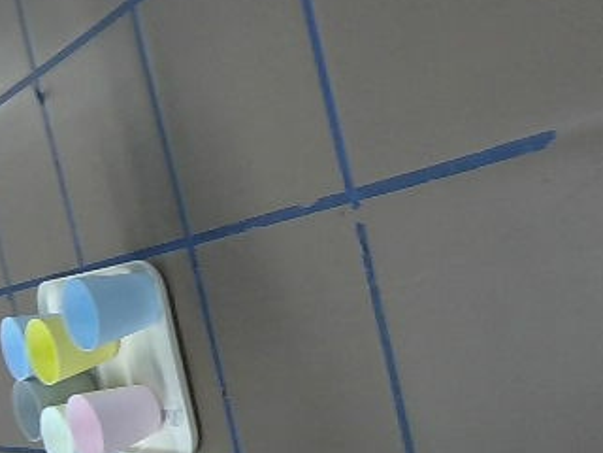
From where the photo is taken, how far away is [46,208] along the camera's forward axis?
3.597 ft

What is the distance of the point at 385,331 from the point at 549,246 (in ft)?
0.547

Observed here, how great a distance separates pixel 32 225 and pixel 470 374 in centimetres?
70.2

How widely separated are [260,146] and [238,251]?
4.24 inches

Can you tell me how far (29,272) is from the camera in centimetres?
117.0

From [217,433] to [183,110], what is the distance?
324mm

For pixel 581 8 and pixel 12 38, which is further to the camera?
pixel 12 38

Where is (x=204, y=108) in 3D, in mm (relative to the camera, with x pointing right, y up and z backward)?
(-89, 107, -810)

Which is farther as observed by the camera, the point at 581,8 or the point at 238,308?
the point at 238,308

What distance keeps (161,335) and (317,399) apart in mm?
242

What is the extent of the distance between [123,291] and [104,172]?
155 mm

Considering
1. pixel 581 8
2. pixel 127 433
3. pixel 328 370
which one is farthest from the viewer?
pixel 127 433

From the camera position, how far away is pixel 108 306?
867mm

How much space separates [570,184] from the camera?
1.770 ft

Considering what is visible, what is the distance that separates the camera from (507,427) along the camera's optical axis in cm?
60.3

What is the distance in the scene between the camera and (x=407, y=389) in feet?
2.200

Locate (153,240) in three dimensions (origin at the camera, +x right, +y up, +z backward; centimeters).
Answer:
(-15.5, -1.5, -91.8)

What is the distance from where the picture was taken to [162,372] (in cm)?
93.9

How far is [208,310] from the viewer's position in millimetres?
859

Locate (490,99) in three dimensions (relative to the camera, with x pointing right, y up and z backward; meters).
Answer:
(0.122, 0.082, -0.575)

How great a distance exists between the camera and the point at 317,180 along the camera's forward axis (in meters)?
0.711

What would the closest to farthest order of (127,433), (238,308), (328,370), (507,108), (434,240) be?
(507,108) → (434,240) → (328,370) → (238,308) → (127,433)

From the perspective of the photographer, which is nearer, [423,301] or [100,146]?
[423,301]
